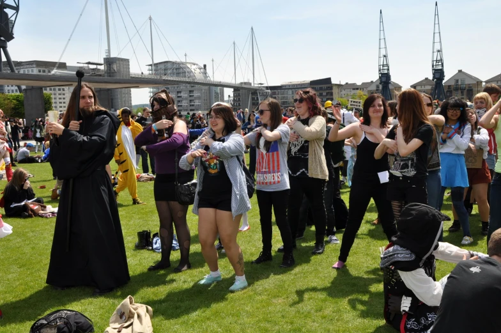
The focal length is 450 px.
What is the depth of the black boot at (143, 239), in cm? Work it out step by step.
Edge pixels: (143, 230), (143, 249)
Real size ≈ 28.1 cm
Apparent size = 249 - 230 = 19 px
Distance = focal length × real size / apparent size = 450 × 28.1 / 19 = 665.5 cm
